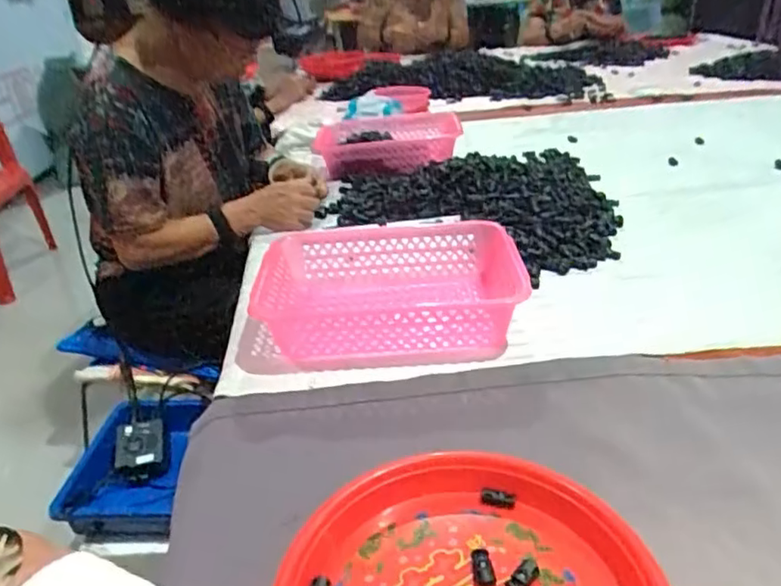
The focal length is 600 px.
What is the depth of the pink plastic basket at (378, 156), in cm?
129.0
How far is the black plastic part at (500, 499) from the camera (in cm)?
49.0
